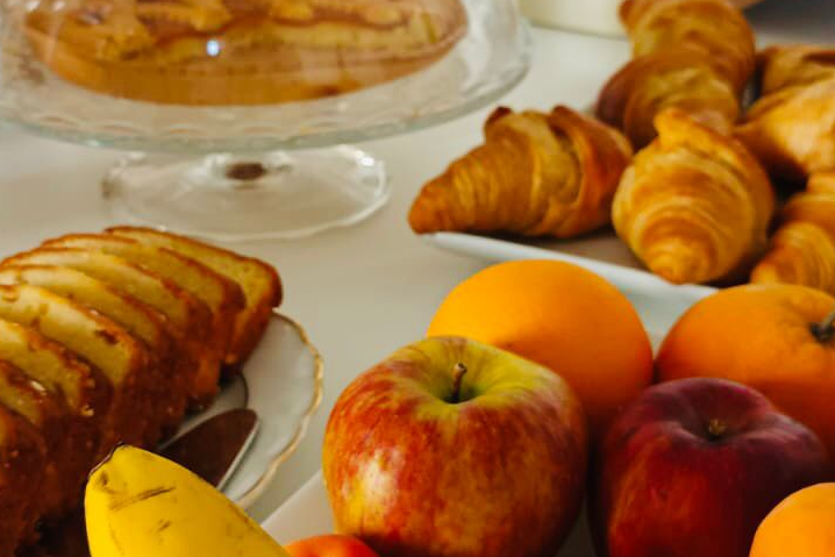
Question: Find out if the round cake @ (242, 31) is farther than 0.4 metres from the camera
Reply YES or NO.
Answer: YES

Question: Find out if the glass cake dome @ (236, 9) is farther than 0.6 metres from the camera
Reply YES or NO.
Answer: YES

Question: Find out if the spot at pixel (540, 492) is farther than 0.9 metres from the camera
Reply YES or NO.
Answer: NO

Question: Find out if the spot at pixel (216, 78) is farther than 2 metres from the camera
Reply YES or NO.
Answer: NO

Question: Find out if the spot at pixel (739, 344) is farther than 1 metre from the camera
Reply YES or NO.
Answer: NO

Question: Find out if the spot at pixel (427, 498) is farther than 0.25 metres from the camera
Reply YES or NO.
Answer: YES

